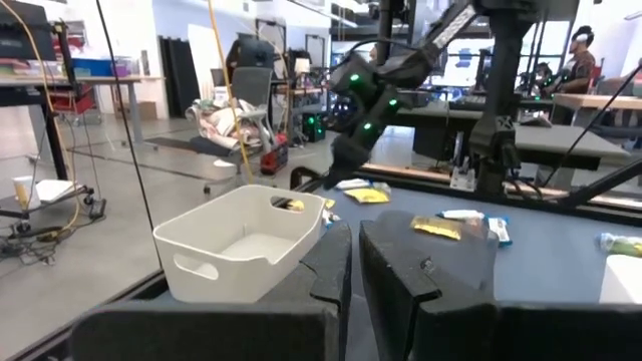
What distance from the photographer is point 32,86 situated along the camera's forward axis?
237.4cm

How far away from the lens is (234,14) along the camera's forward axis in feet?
16.030

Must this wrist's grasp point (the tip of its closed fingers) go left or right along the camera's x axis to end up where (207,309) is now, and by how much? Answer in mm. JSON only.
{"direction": "left", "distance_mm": 23}

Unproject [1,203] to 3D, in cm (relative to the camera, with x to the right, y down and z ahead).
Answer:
(-233.7, 13.7, 233.6)

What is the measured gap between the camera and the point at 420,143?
12.769 ft

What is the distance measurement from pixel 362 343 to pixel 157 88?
588.3 cm

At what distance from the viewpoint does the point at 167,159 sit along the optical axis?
3936 millimetres

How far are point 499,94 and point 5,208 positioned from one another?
3.081 meters

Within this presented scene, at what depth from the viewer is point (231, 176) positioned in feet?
11.191

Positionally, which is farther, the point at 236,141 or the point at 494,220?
the point at 236,141

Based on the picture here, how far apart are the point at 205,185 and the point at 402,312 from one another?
132.18 inches

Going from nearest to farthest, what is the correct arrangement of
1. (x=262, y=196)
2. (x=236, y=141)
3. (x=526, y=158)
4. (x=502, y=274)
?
(x=502, y=274) → (x=262, y=196) → (x=526, y=158) → (x=236, y=141)

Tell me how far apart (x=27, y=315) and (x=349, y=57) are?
1896 millimetres

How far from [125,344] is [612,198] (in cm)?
90.8

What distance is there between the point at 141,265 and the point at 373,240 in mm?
2153

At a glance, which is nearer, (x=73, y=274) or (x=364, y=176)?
(x=364, y=176)

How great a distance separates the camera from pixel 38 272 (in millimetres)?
1809

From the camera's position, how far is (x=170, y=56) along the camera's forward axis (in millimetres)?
5193

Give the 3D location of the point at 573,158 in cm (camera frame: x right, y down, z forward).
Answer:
(74.5, -7.5, 96.0)

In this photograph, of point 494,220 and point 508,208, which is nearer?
point 494,220

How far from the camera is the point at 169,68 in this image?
5253 mm

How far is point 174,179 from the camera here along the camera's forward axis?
333.5cm

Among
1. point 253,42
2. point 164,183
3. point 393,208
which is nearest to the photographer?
point 393,208

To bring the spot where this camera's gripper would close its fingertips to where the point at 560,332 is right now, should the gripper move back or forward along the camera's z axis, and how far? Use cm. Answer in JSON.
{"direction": "back", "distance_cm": 7.5}

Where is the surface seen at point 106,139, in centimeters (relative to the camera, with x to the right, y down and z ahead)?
(-299.9, -61.3, 445.3)

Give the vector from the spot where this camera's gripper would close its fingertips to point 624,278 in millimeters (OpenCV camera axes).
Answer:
(264, 67, 183)

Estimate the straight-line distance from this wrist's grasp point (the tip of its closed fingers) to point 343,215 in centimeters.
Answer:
50.0
